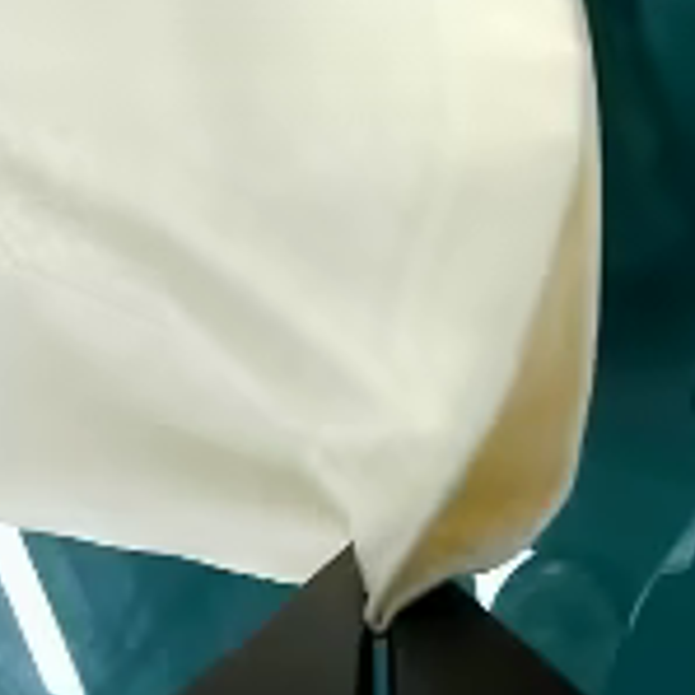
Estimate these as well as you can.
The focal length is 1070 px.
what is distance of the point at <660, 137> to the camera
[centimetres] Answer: I'd estimate 18.0cm.
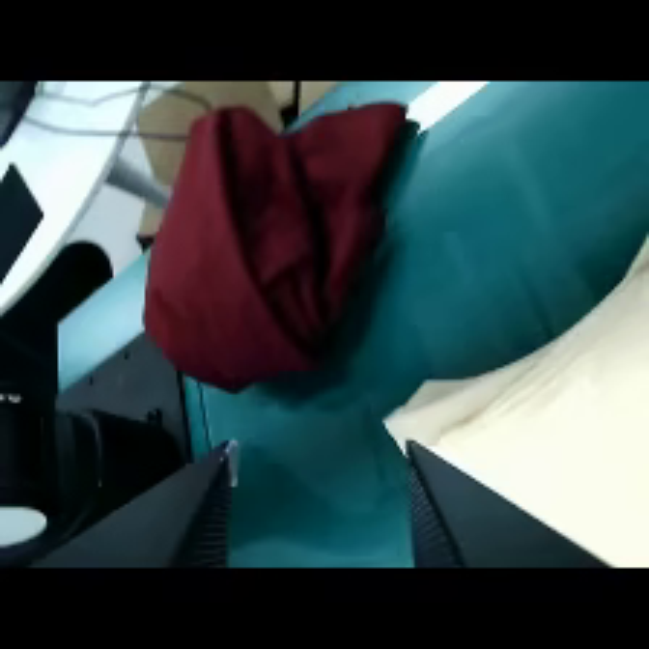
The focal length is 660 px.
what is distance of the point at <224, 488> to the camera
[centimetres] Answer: I'd estimate 15.1cm.
